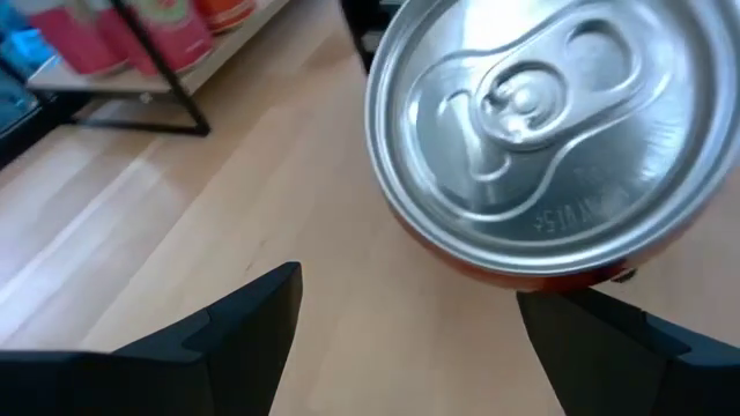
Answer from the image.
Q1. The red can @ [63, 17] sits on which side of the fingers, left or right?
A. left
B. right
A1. A

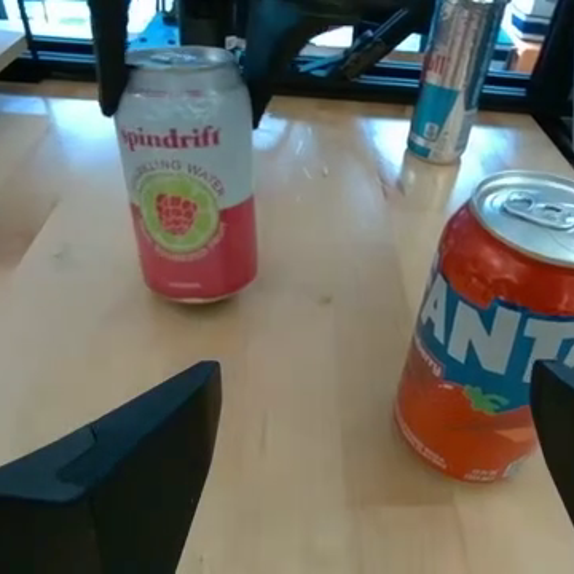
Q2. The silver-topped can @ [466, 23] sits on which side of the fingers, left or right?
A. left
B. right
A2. B

